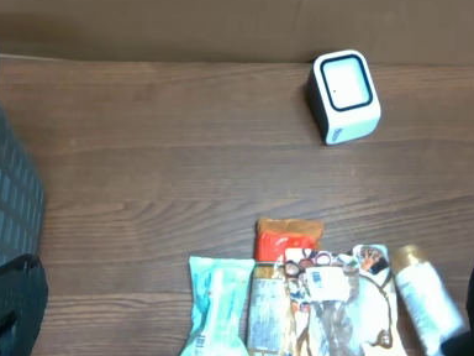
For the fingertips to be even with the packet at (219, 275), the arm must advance 30.9 centimeters.
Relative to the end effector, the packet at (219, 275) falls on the left.
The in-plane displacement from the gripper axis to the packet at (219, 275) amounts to 4.3 centimeters to the left and 31.1 centimeters down.
